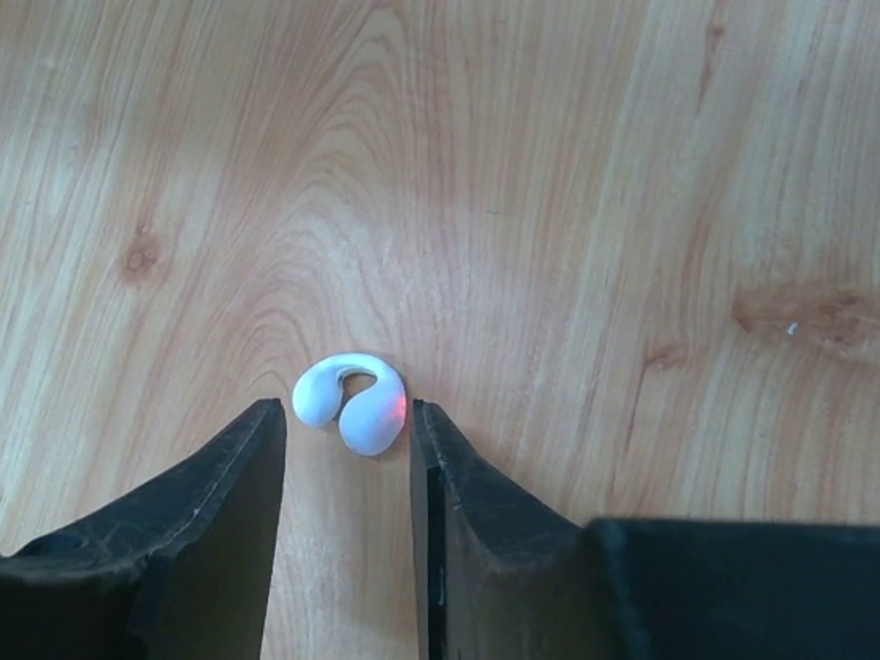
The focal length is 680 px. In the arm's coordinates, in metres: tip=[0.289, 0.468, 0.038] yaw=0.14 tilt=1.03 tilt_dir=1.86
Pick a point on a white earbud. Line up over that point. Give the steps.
White earbud: at (374, 410)
Going straight down, the gripper lands at: (355, 421)
Error right in the picture ~ 0.004 m
Error up in the picture ~ 0.002 m
Picture right, in the arm's axes = (cos(yaw), sin(yaw)) = (cos(0.14), sin(0.14)) = (0.990, 0.140)
Picture up, in the arm's axes = (-sin(yaw), cos(yaw)) = (-0.140, 0.990)
Move = error right * picture right + error up * picture up = 0.004 * (0.990, 0.140) + 0.002 * (-0.140, 0.990) = (0.004, 0.003) m
Goal = tip + move = (0.289, 0.468) + (0.004, 0.003) = (0.293, 0.471) m
Length of the move = sqrt(0.004**2 + 0.003**2) = 0.005 m
Lined up before moving (within 0.02 m)? 0.005 < 0.02, so yes
